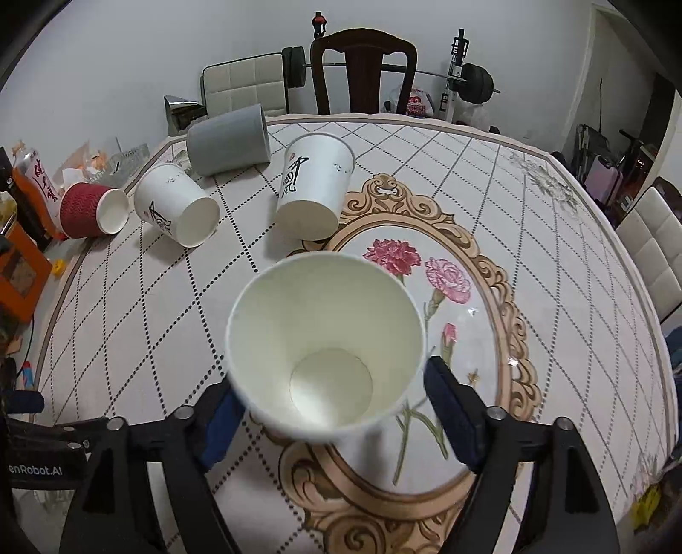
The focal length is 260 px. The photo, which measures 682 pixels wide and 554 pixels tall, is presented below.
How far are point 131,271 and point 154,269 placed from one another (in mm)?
36

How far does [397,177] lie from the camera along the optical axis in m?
0.294

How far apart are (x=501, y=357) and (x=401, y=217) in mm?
161

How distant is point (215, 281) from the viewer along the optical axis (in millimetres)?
209

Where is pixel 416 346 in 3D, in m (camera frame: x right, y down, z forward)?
(0.028, 0.021, 0.092)

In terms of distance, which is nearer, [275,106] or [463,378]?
[463,378]

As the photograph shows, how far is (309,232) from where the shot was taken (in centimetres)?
22.0

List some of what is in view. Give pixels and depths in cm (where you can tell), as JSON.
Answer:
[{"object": "red ribbed cup", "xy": [92, 209]}, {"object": "table", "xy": [576, 264]}, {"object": "white paper cup", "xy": [326, 341], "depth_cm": 16.4}, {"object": "grey cup", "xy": [228, 139], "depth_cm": 25.8}, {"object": "lettered white cup", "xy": [313, 188], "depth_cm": 19.4}]

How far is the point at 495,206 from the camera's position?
0.892 ft

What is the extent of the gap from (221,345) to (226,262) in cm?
7.9

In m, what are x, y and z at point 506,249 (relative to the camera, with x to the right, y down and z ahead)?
(0.174, -0.042, 0.232)

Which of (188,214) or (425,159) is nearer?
(188,214)

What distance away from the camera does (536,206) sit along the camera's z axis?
0.928 feet

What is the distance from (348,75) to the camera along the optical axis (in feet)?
2.549

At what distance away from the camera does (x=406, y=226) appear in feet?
0.802

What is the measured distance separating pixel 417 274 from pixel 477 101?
1.933m

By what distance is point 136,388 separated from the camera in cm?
15.2

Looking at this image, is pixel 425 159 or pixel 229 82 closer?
pixel 425 159
